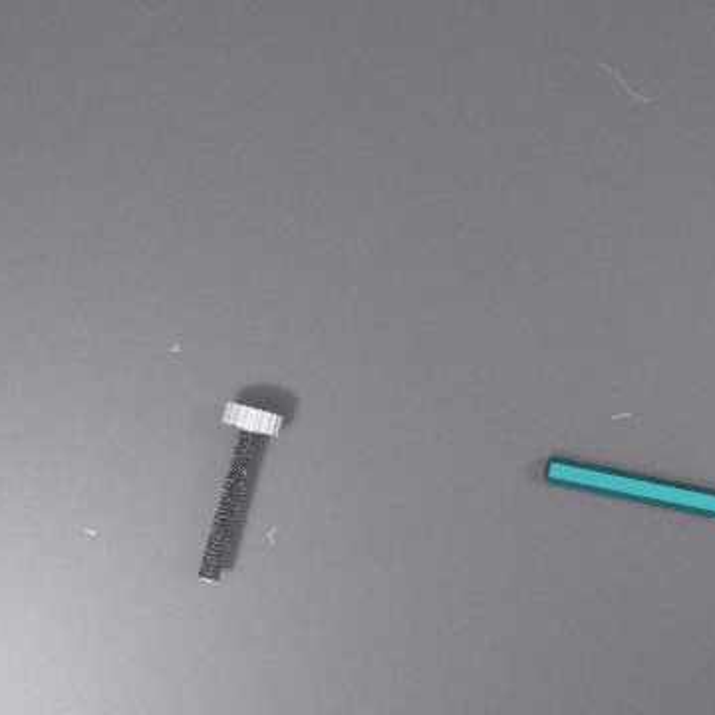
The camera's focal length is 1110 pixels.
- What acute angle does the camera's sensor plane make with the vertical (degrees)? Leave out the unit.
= 84
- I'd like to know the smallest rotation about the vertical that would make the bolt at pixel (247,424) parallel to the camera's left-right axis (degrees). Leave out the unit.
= 75
